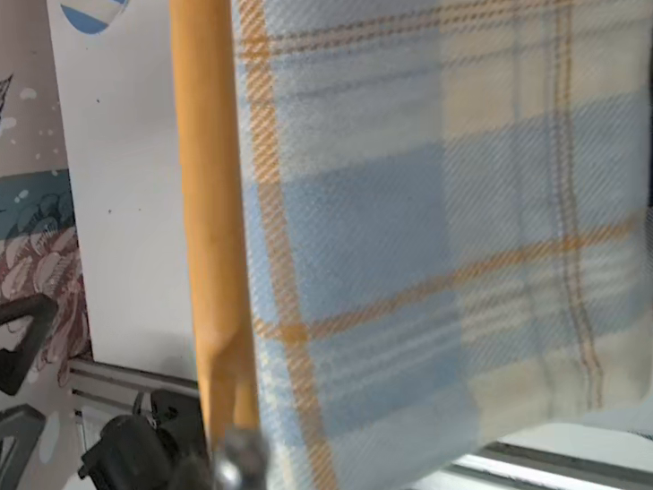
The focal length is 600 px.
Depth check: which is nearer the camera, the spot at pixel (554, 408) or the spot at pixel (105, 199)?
The spot at pixel (554, 408).
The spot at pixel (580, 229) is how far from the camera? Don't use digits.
Twenty-eight centimetres.
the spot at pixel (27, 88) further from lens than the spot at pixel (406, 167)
Yes.
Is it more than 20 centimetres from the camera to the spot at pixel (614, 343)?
Yes.
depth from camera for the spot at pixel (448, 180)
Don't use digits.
Twenty-four centimetres.
